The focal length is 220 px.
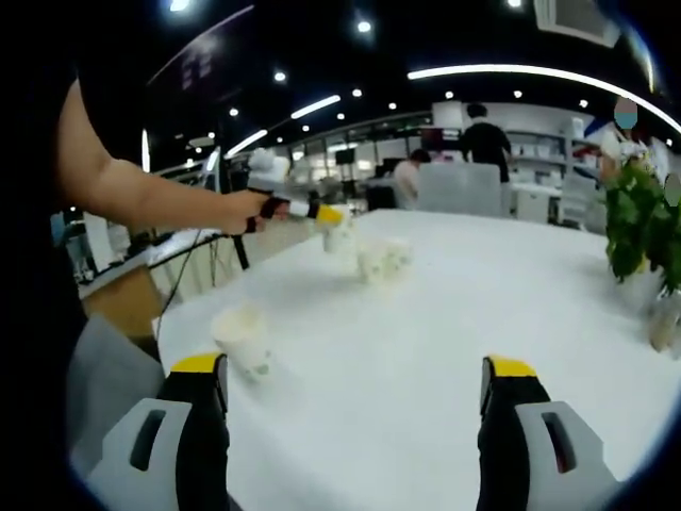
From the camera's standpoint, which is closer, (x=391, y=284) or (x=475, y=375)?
(x=475, y=375)

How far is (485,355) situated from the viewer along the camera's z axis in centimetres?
25.7

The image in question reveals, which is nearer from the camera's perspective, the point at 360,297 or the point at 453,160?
the point at 360,297

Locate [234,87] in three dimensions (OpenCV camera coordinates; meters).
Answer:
(-0.319, -0.467, 0.421)

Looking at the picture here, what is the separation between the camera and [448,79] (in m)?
3.134

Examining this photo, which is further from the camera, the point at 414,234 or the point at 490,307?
the point at 414,234

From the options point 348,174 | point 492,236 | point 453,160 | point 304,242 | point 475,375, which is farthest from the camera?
point 348,174

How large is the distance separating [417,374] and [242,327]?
0.233 meters

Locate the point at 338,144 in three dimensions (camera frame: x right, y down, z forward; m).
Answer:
(-0.331, -3.033, 5.434)

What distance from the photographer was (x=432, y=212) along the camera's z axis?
3.614ft

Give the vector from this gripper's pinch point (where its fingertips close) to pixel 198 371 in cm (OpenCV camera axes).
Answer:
(-8.4, -0.2, -4.9)

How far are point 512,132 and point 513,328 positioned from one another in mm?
5030

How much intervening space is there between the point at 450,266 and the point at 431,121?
5.621 meters

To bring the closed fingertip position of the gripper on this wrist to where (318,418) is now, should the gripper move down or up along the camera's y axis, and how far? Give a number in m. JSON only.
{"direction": "down", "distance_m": 0.130}

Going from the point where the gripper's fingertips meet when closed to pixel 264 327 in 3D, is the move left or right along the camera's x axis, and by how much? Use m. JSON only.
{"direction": "left", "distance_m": 0.119}

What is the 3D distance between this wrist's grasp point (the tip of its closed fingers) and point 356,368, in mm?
182

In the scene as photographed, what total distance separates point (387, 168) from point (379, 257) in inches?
191.51

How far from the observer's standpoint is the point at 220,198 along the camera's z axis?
31.2 cm

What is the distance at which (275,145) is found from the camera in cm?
545.5

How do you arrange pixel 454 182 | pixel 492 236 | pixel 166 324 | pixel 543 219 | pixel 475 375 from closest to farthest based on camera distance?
1. pixel 475 375
2. pixel 166 324
3. pixel 492 236
4. pixel 454 182
5. pixel 543 219

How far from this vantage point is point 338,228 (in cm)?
40.9

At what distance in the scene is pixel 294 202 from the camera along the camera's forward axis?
13.90 inches

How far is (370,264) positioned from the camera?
18.48 inches

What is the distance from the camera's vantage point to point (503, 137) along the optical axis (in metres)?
1.544

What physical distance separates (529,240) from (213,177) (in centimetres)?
105.6

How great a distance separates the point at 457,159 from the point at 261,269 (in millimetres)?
2972

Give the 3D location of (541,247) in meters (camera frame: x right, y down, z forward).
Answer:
(0.614, -0.037, 0.540)
